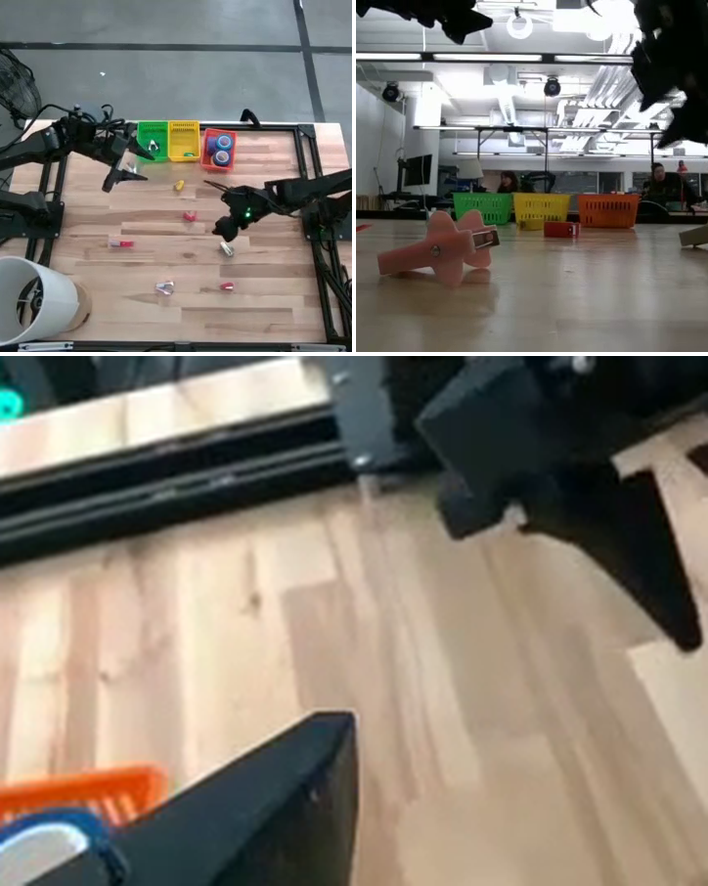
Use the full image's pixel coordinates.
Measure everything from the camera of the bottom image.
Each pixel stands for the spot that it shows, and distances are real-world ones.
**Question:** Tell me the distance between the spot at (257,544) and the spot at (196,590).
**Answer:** 0.049 m

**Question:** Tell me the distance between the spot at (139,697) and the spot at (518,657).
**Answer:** 0.199 m

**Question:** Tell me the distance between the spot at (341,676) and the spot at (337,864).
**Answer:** 0.461 m

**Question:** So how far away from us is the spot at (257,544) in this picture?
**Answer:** 0.660 m

